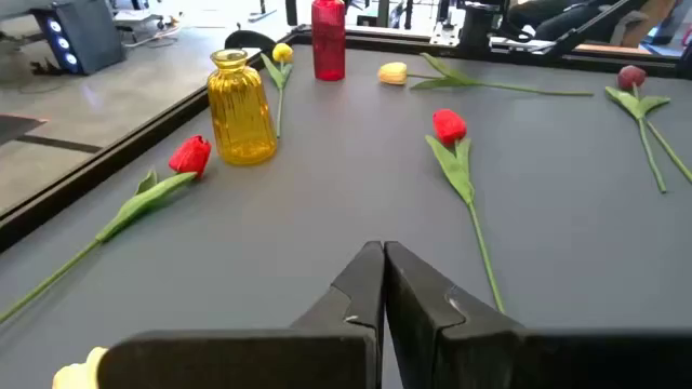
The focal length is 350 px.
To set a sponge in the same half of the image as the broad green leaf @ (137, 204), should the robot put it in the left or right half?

Left

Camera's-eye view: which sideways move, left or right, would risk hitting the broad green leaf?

Left

